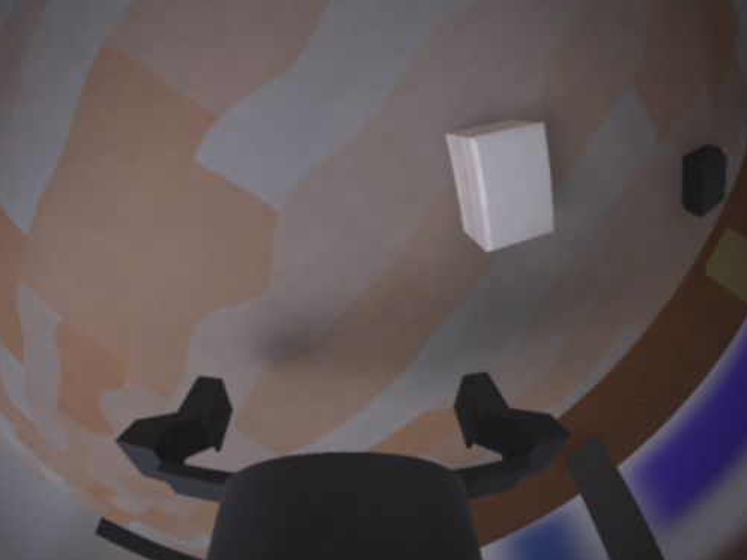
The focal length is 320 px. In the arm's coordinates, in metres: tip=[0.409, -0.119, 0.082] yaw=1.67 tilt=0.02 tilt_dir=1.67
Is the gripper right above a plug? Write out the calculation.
Plug: at (687, 179)
Going straight down, the gripper lands at: (341, 357)
Error right in the picture ≈ 0.212 m
Error up in the picture ≈ 0.101 m
Picture right, in the arm's axes = (cos(yaw), sin(yaw)) = (cos(1.67), sin(1.67)) = (-0.099, 0.995)
Picture up, in the arm's axes = (-sin(yaw), cos(yaw)) = (-0.995, -0.099)
Move = error right × picture right + error up × picture up = 0.212 × (-0.099, 0.995) + 0.101 × (-0.995, -0.099) = (-0.121, 0.201) m
New position = tip + move = (0.409, -0.119) + (-0.121, 0.201) = (0.288, 0.082) m
Length of the move = √((-0.121)² + 0.201²) = 0.235 m
Lined up (within 0.02 m)? 0.235 ≥ 0.02, so no
